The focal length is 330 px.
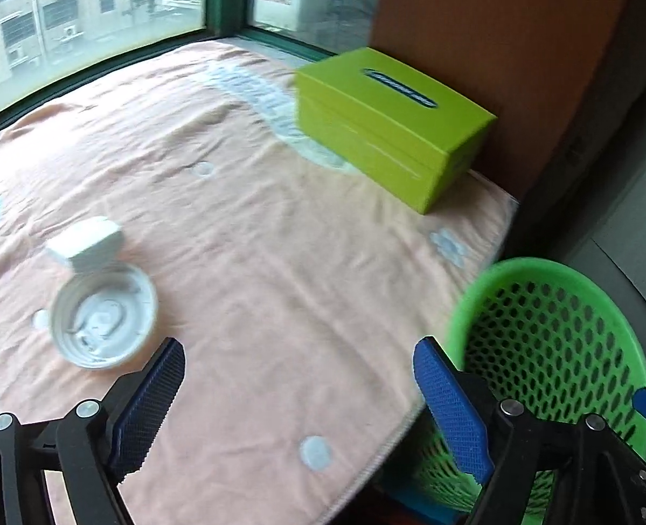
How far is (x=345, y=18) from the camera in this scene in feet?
2.916

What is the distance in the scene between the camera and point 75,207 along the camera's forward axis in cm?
28.4

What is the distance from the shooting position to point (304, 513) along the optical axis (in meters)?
0.173

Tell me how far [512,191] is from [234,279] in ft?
1.277

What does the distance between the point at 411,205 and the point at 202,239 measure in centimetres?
22.3

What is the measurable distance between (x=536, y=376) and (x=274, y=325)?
36.8cm

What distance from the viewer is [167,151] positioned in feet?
1.162

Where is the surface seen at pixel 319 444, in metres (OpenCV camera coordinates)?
(0.000, 0.125, 0.204)

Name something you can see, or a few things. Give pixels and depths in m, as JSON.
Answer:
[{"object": "small white packet", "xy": [87, 245], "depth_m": 0.210}, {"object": "white round lid", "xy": [101, 320], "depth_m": 0.220}, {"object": "green perforated basket", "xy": [540, 267], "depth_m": 0.291}, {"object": "lime-green box", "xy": [383, 124], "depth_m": 0.312}, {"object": "pink blanket", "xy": [270, 264], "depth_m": 0.286}]

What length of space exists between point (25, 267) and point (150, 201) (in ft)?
0.512

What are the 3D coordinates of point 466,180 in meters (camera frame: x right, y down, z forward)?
(0.191, -0.105, 0.400)

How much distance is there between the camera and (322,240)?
12.23 inches

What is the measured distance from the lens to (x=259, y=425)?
206 millimetres

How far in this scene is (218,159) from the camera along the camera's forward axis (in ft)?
1.181

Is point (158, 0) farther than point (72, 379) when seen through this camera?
Yes

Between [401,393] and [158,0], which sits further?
[158,0]

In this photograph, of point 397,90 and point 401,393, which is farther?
point 397,90

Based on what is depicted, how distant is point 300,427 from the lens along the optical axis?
0.688 ft
